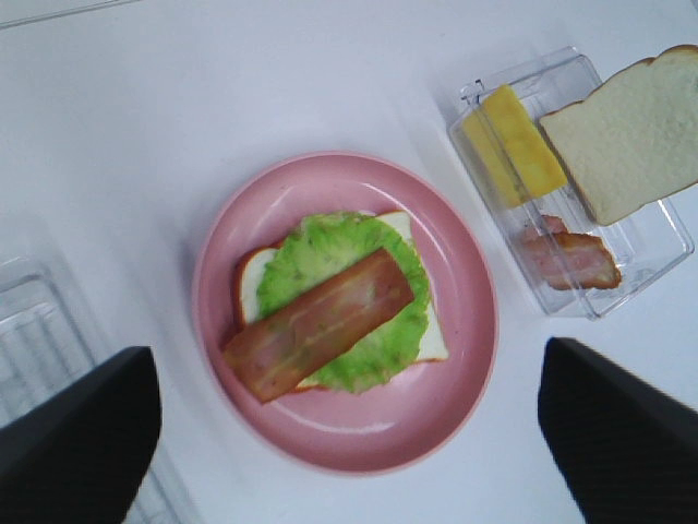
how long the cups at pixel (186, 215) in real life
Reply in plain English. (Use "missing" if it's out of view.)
missing
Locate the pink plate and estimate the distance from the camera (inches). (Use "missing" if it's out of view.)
(328, 448), 13.2 in
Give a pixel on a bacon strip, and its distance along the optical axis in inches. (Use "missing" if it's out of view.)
(322, 322), 13.0 in
